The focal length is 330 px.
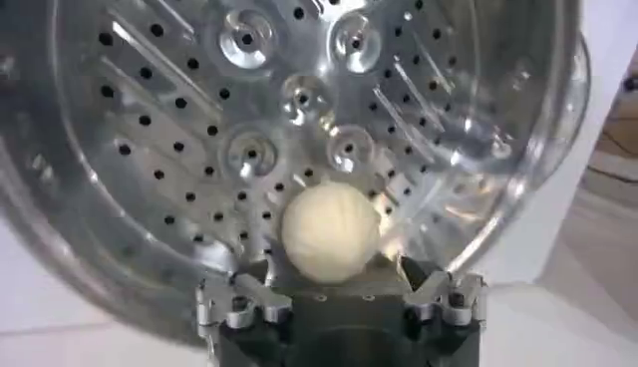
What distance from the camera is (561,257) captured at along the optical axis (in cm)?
70.8

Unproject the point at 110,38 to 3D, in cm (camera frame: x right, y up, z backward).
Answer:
(-11.5, 8.1, -17.5)

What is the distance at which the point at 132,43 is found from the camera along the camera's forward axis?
0.18 metres

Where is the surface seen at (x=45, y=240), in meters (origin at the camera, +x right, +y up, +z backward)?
(-0.120, -0.023, -0.140)

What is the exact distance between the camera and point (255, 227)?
0.24m

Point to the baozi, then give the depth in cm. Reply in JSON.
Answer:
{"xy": [330, 231], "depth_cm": 21.7}

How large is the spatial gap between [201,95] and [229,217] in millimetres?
85

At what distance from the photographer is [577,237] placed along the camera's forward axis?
811 mm

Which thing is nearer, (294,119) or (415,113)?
(294,119)

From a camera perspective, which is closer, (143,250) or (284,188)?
(143,250)

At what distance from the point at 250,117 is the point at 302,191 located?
64 mm

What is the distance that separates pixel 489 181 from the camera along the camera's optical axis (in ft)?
0.77

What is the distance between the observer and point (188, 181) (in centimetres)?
21.6

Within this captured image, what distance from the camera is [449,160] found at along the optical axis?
0.27 m

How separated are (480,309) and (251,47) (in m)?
0.18

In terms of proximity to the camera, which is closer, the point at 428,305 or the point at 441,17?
the point at 428,305

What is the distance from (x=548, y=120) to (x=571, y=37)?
0.05 metres

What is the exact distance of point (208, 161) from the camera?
215 mm
